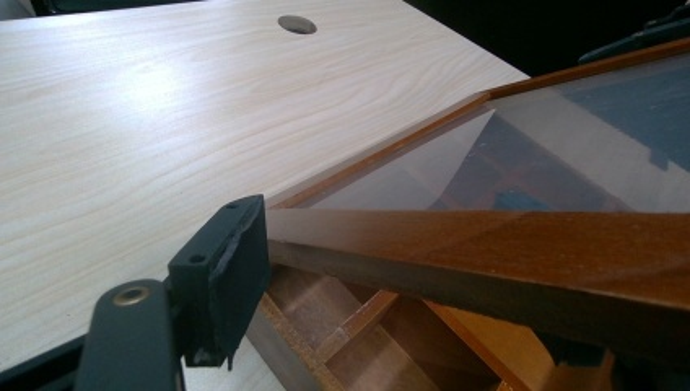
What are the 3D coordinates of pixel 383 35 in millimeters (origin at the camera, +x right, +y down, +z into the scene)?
(53, -223, 489)

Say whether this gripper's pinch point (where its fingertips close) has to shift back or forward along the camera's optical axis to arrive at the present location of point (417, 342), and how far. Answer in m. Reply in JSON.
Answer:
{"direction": "forward", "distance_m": 0.080}

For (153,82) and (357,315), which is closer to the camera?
(357,315)

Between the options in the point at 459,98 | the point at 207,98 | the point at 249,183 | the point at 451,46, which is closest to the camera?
the point at 249,183

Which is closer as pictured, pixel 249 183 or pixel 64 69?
pixel 249 183

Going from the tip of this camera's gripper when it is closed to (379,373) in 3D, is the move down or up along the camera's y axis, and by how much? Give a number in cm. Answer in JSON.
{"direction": "down", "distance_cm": 8.9}

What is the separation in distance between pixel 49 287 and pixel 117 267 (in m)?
0.031

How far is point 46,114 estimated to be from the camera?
0.256 meters

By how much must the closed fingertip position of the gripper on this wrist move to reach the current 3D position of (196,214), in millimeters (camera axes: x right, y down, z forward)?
(-108, 5, 119)

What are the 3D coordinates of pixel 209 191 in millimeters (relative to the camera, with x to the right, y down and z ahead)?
(-95, -3, 247)

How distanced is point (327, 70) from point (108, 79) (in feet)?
0.681

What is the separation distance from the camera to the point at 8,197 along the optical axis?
8.25 inches

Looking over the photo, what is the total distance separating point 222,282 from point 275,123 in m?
0.257

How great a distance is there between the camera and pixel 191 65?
13.25 inches

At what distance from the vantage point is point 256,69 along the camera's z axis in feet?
1.177

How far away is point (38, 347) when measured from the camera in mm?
166

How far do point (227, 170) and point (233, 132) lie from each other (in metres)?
0.043

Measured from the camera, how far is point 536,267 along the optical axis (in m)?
0.056

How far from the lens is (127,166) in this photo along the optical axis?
0.244 metres

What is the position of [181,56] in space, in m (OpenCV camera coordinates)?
(-0.160, -0.136, 0.343)

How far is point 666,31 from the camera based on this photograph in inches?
10.26

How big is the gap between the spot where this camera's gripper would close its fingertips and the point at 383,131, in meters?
0.241

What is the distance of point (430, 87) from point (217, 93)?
24.4 cm

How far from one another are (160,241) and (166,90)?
0.157m

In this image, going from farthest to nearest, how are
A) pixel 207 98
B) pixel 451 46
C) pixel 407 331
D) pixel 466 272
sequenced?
pixel 451 46
pixel 207 98
pixel 407 331
pixel 466 272

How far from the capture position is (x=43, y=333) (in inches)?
6.68

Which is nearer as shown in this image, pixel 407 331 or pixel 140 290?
pixel 140 290
